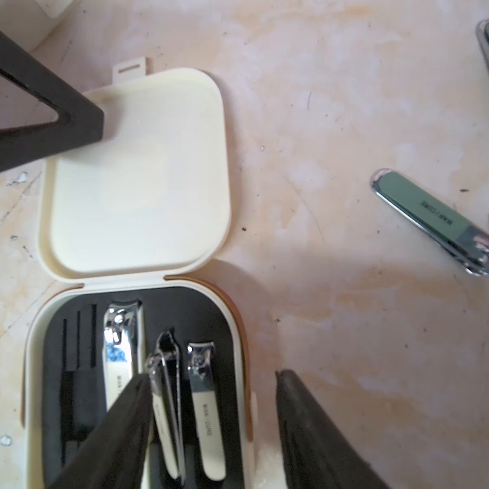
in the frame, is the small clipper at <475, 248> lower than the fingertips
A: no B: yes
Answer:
A
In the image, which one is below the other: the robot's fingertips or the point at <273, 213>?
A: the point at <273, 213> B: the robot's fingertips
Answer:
B
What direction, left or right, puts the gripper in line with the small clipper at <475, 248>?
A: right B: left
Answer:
A
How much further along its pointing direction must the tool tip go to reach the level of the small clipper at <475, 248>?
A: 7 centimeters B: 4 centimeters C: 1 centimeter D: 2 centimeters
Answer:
B
